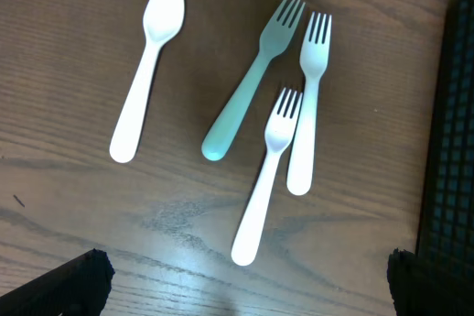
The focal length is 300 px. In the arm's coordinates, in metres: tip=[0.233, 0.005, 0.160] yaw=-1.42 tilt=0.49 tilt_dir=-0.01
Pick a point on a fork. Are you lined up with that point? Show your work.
Fork: at (279, 130)
Spot straight below the gripper: (228, 203)
Offset right in the picture ≈ 0.044 m
Offset up in the picture ≈ 0.066 m
Picture right, in the arm's axes = (cos(yaw), sin(yaw)) = (cos(-1.42), sin(-1.42)) = (0.150, -0.989)
Picture up, in the arm's axes = (-sin(yaw), cos(yaw)) = (0.989, 0.150)
Move = offset right · picture right + offset up · picture up = 0.044 · (0.150, -0.989) + 0.066 · (0.989, 0.150) = (0.072, -0.034) m
Target = tip + move = (0.233, 0.005) + (0.072, -0.034) = (0.305, -0.029) m
Distance to move = √(0.072² + (-0.034)²) = 0.080 m
Lined up (within 0.02 m)? 0.080 ≥ 0.02, so no
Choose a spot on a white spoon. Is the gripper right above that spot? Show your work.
White spoon: at (162, 10)
Spot straight below the gripper: (228, 203)
Offset right in the picture ≈ -0.060 m
Offset up in the picture ≈ 0.168 m
Picture right, in the arm's axes = (cos(yaw), sin(yaw)) = (cos(-1.42), sin(-1.42)) = (0.150, -0.989)
Picture up, in the arm's axes = (-sin(yaw), cos(yaw)) = (0.989, 0.150)
Move = offset right · picture right + offset up · picture up = -0.060 · (0.150, -0.989) + 0.168 · (0.989, 0.150) = (0.157, 0.085) m
Target = tip + move = (0.233, 0.005) + (0.157, 0.085) = (0.390, 0.090) m
Distance to move = √(0.157² + 0.085²) = 0.179 m
Lined up (within 0.02 m)? 0.179 ≥ 0.02, so no
